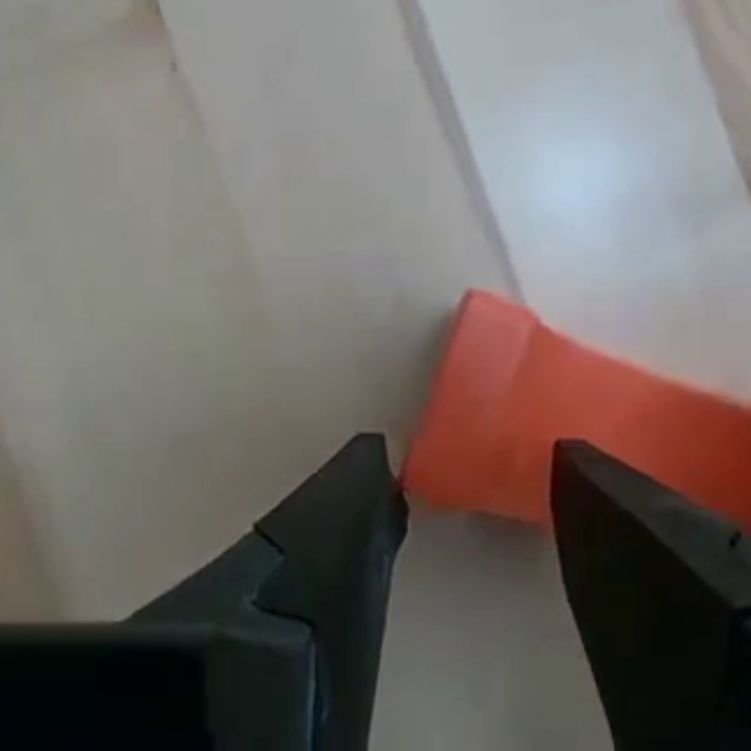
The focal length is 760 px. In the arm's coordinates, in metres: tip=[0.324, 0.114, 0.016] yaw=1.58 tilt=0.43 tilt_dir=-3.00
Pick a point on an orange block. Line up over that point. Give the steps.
Orange block: pixel (450, 439)
Going straight down, the gripper lands at: (476, 466)
Offset right in the picture ≈ -0.004 m
Offset up in the picture ≈ 0.004 m
Picture right, in the arm's axes = (cos(yaw), sin(yaw)) = (cos(1.58), sin(1.58)) = (-0.009, 1.000)
Picture up, in the arm's axes = (-sin(yaw), cos(yaw)) = (-1.000, -0.009)
Move = offset right × picture right + offset up × picture up = -0.004 × (-0.009, 1.000) + 0.004 × (-1.000, -0.009) = (-0.004, -0.004) m
New position = tip + move = (0.324, 0.114) + (-0.004, -0.004) = (0.320, 0.110) m
Distance to move = √((-0.004)² + (-0.004)²) = 0.006 m
Lined up to begin with (within 0.02 m)? 0.006 < 0.02, so yes
